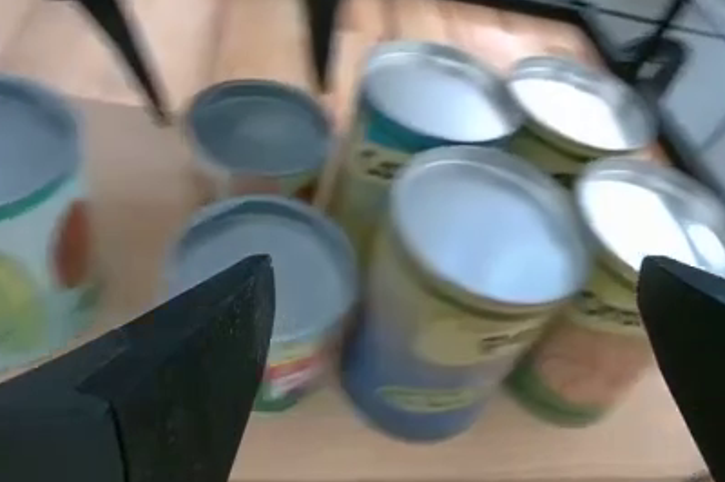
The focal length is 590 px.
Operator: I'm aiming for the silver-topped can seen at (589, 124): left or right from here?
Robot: Right.
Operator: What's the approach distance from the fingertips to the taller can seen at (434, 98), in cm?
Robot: 13.8 centimeters.
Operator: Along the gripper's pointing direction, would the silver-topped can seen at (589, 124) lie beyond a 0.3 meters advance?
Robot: Nope.
